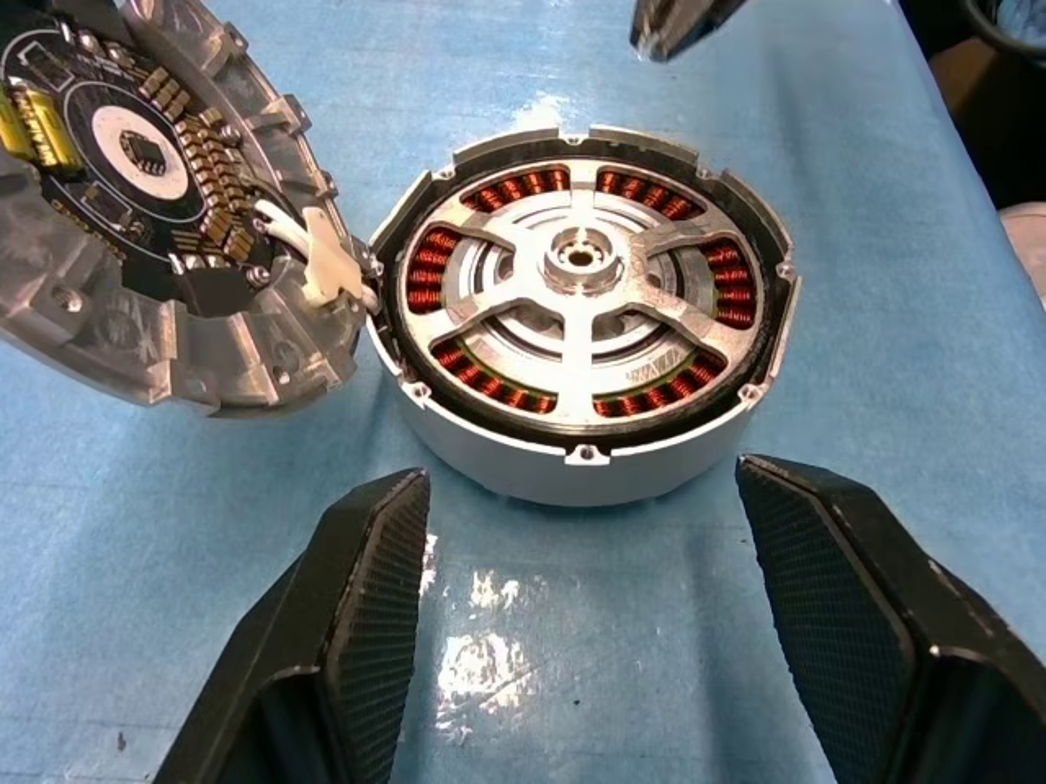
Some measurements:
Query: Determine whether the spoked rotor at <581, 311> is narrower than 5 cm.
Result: No.
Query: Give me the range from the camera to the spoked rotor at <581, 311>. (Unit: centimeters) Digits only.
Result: 12.7
